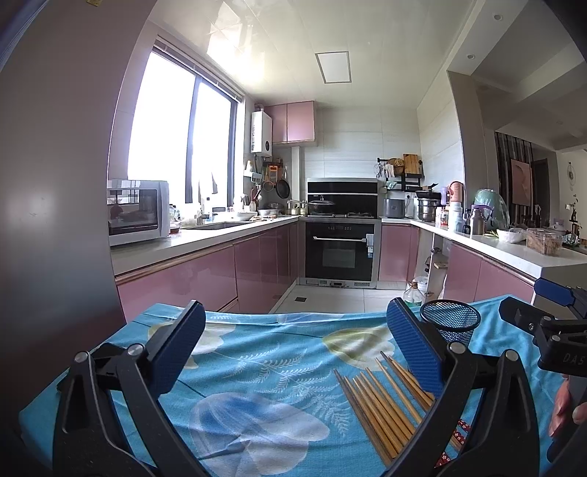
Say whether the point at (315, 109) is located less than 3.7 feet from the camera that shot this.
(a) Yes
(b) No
b
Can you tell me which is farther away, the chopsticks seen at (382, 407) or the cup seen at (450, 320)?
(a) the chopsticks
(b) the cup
b
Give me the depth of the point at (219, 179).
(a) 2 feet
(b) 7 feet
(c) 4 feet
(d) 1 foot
b
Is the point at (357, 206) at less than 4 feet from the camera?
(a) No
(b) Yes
a
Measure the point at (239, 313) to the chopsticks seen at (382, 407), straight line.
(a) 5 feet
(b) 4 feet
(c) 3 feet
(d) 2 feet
b
